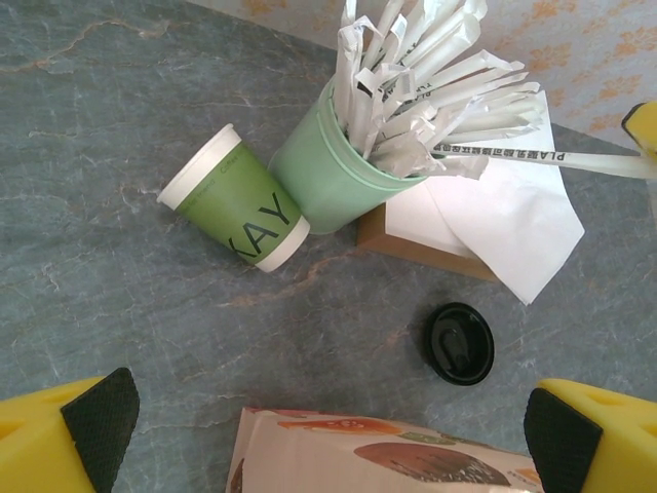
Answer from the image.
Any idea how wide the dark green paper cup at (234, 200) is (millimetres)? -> 71 mm
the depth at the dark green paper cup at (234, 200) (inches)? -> 12.5 in
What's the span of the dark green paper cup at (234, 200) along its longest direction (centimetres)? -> 11.2 cm
